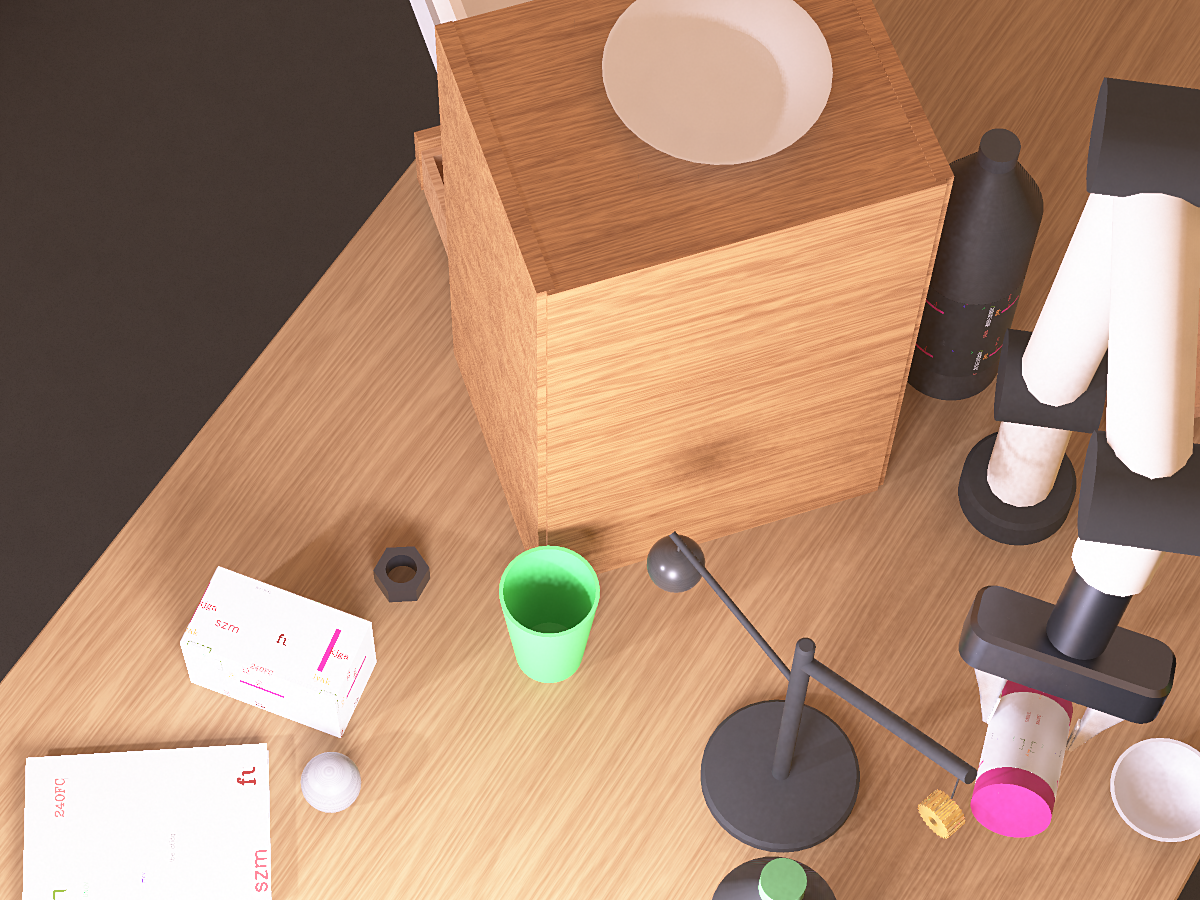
### Let me know the depth of the point at (508, 143). Use centimetres. Roughly is fine.
191

### Please determine whether the nut at (394, 561) is closer to the camera than the plate at (717, 76). (yes/no)
No.

### Less than 250 cm between the lens and the bottle at (1021, 762)? (yes/no)
Yes.

### Please tell me the depth of the gear at (941, 814) as seen from the camera. Use centimetres. Roughly is fine.
191

### Camera-to-point at (783, 777) range? Use centimetres. Roughly is fine.
216

### Please report the distance between the lens and the point at (347, 678). Use centimetres. Roughly is fine.
214

### Please tell me the depth of the point at (685, 529) as seen from the camera. Use centimetres. Roughly is fine.
224

